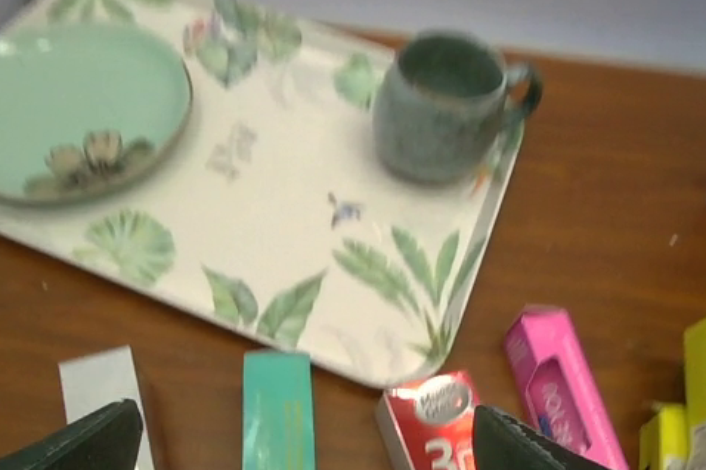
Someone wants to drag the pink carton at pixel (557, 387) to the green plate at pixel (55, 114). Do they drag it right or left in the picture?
left
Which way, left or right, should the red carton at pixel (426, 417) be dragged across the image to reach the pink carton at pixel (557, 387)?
right
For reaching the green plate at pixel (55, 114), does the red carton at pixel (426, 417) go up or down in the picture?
up
